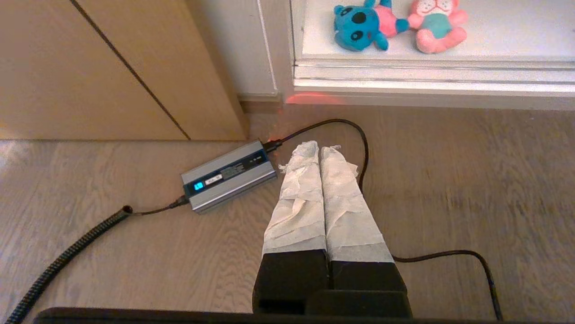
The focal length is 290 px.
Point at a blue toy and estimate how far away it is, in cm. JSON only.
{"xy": [366, 24], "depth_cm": 75.9}
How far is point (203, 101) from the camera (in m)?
0.649
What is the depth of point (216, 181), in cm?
74.4
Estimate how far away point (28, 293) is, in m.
0.707
